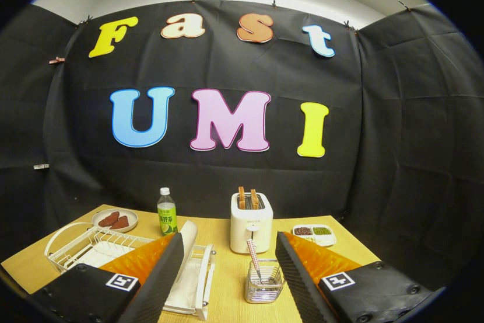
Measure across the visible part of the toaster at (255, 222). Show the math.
Physical span ≈ 11.2 cm
Edge pixels: (230, 222), (271, 223)
Span in the image = √((271 - 230)² + (223 - 222)²) = 41 px
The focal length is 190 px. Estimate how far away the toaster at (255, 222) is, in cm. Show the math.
Depth = focal length · physical span / span in the image = 190 · 11.2 / 41 = 51.9 cm
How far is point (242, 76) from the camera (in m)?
0.775
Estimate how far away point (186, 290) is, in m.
0.331
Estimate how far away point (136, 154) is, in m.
0.766
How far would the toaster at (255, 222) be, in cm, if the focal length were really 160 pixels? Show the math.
Depth = focal length · physical span / span in the image = 160 · 11.2 / 41 = 43.7 cm
